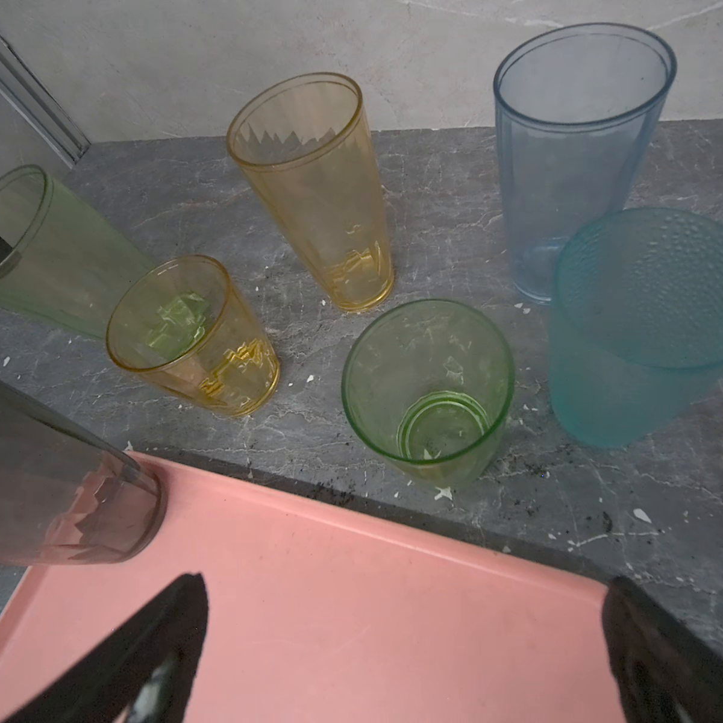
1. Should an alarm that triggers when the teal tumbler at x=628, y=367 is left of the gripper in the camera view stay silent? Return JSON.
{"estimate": "yes"}
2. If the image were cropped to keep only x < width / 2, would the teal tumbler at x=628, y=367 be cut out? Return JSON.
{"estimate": "yes"}
